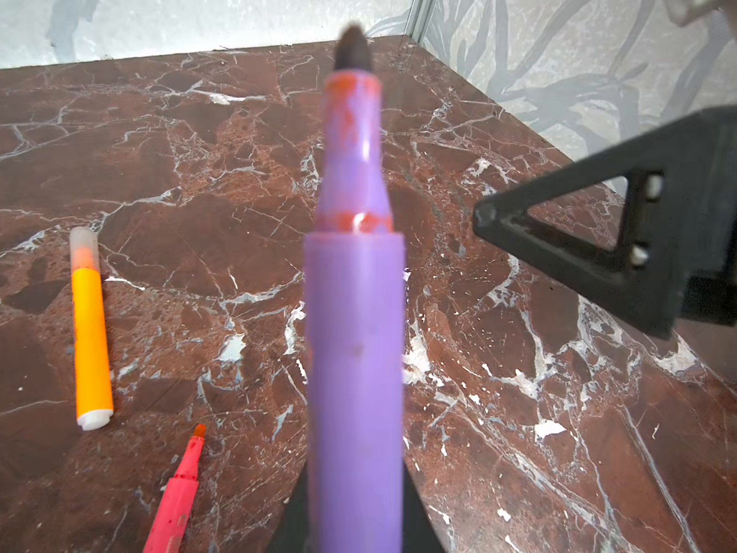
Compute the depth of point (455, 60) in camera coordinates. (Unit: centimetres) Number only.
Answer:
65.2
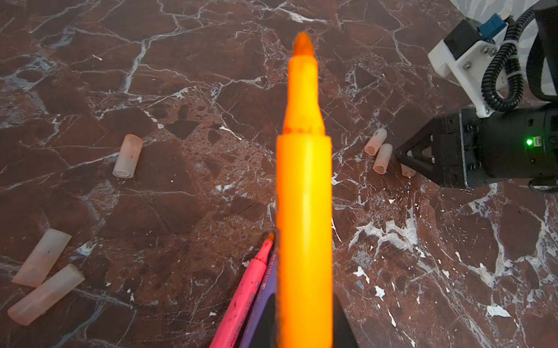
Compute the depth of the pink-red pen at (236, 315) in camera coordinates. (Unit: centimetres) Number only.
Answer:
8.4
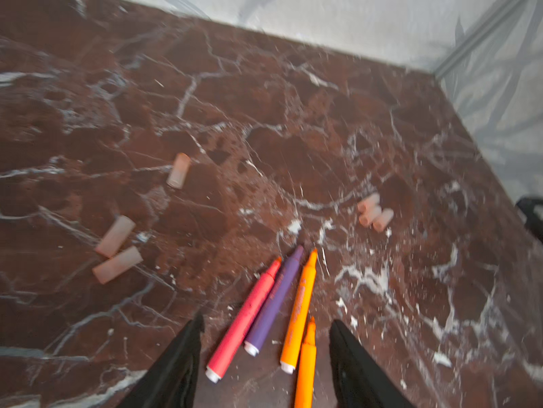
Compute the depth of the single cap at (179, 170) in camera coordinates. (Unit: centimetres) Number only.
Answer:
25.7
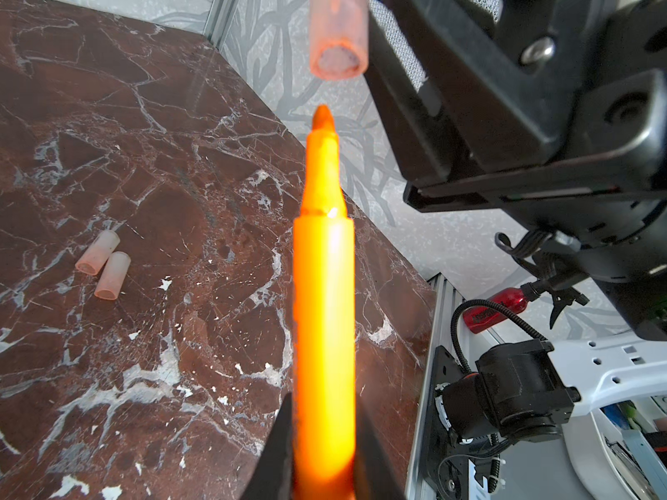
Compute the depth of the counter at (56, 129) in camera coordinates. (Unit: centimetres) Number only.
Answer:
27.0
